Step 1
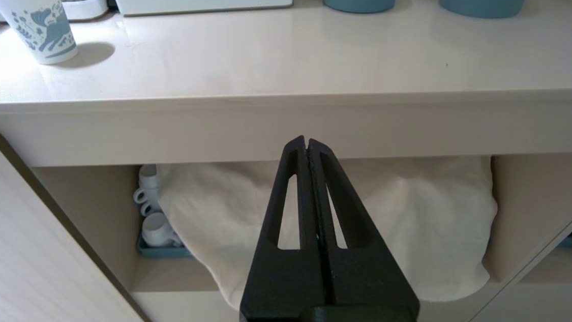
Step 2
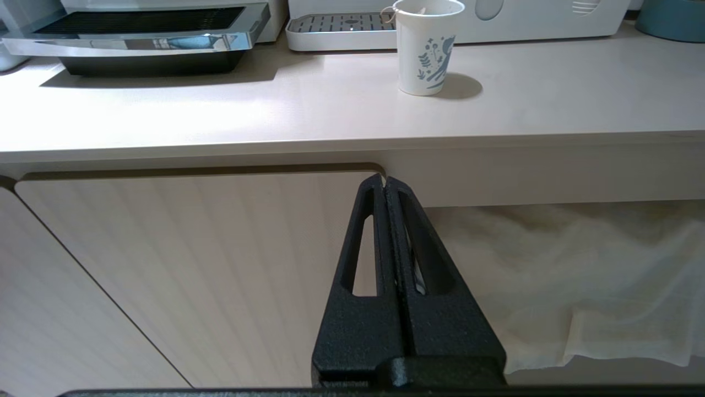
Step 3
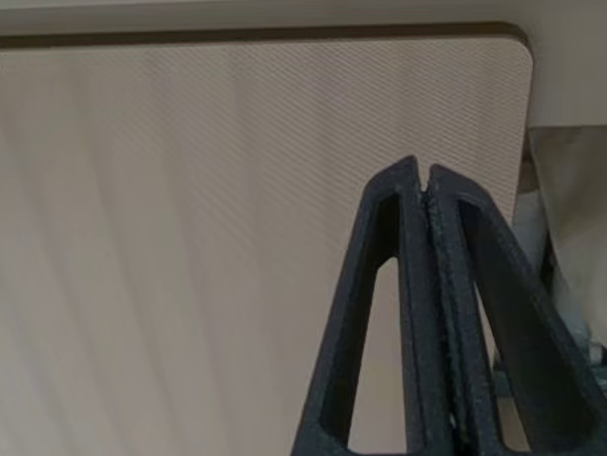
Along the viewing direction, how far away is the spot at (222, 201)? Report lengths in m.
0.526 m.
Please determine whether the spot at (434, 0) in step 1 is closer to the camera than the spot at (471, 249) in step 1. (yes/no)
Yes.
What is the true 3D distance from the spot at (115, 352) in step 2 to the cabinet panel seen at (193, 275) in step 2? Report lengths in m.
0.321 m.
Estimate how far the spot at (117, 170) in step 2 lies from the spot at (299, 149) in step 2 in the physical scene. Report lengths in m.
0.200 m.
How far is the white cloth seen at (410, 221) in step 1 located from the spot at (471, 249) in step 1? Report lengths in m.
0.168 m.
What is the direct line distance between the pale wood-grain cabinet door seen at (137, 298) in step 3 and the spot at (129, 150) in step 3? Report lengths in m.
0.127 m.
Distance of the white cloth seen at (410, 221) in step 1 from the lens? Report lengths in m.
0.659 m.
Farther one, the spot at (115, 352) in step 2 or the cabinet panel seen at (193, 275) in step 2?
The spot at (115, 352) in step 2.
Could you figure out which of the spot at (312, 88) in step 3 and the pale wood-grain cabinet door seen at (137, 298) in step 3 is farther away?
The pale wood-grain cabinet door seen at (137, 298) in step 3.
